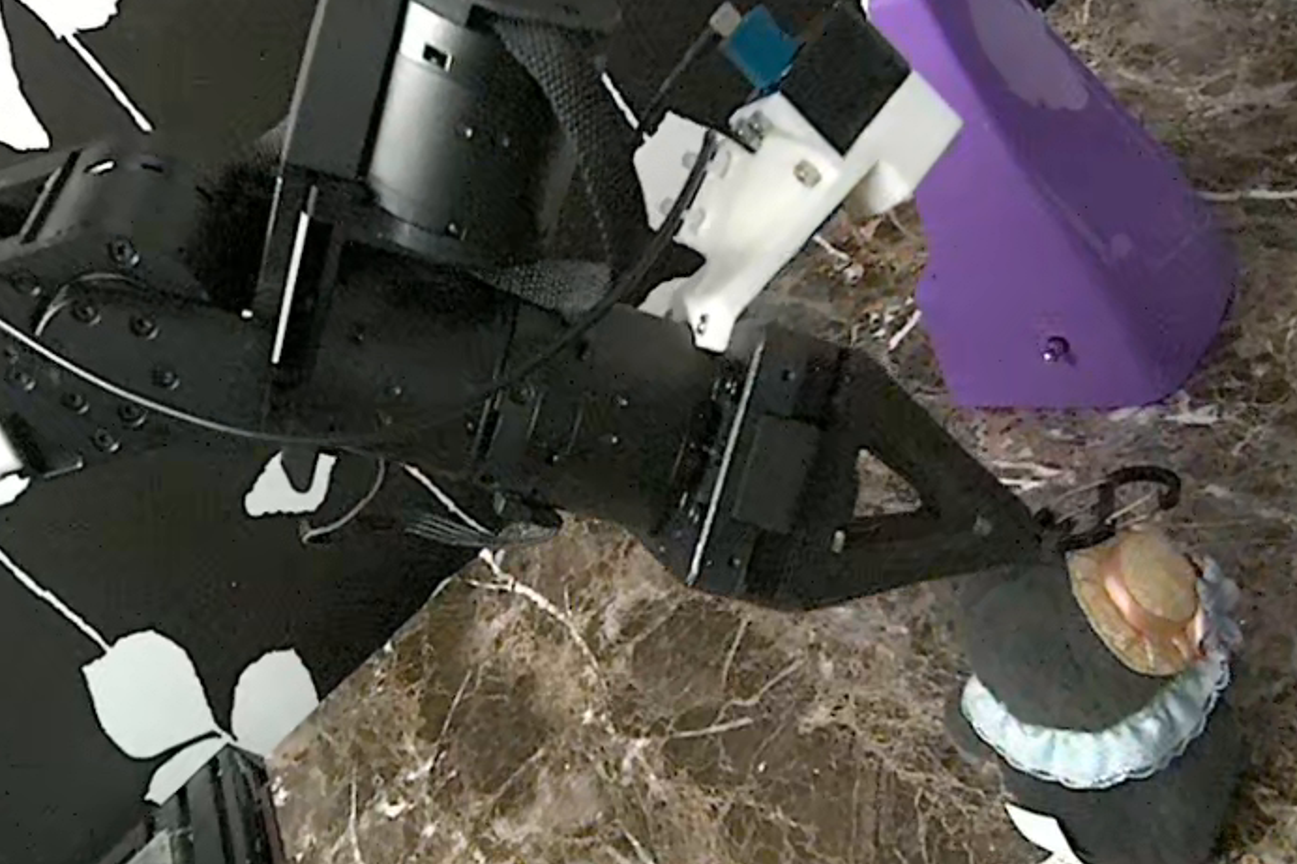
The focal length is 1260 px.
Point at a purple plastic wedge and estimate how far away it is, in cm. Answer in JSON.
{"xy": [1074, 285], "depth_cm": 52.0}
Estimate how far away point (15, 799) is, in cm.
83.2
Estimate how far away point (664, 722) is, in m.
0.608
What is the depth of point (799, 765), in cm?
54.2
